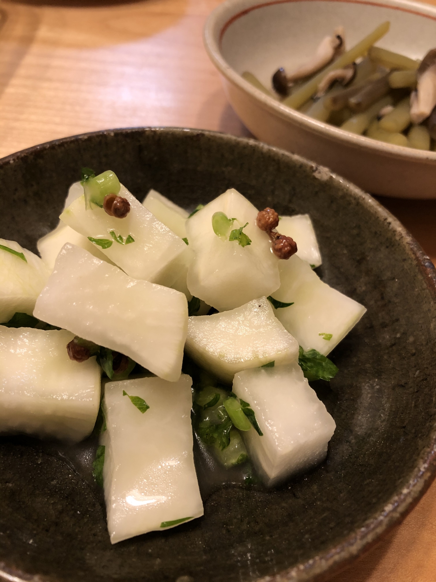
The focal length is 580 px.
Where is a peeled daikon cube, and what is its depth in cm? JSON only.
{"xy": [148, 457], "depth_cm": 10.5}
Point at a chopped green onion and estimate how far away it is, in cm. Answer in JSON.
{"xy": [250, 416], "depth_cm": 10.9}
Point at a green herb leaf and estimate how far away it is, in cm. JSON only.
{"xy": [98, 465], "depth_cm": 11.1}
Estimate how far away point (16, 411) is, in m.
0.105
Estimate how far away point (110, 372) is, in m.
0.112
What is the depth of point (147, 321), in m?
0.106
